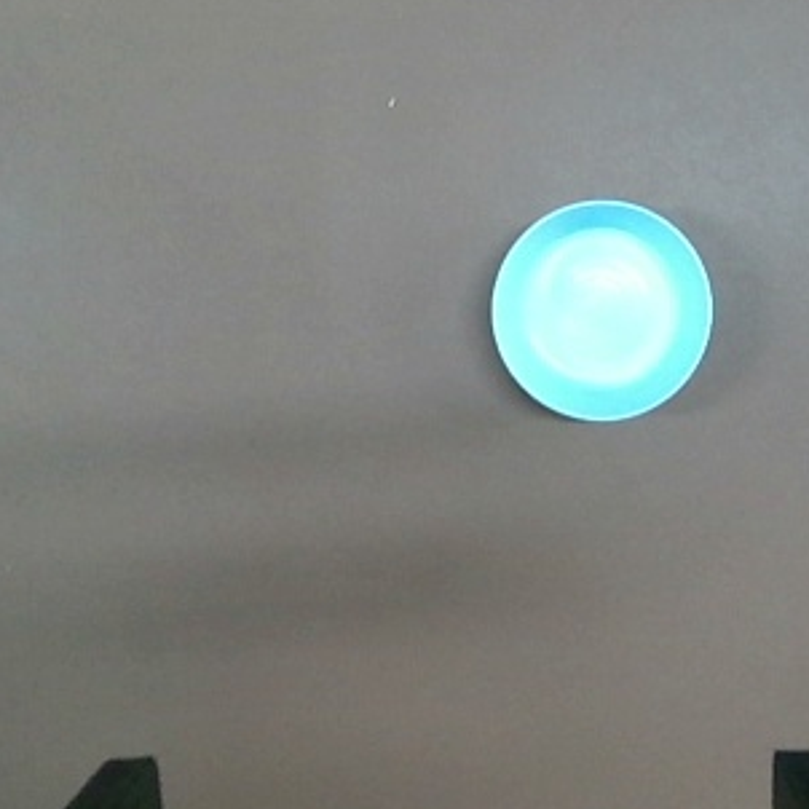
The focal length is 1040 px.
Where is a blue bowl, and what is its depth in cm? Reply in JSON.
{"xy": [598, 309], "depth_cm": 60.2}
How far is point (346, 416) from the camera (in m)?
0.618
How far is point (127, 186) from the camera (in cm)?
60.7
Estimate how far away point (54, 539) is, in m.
0.634
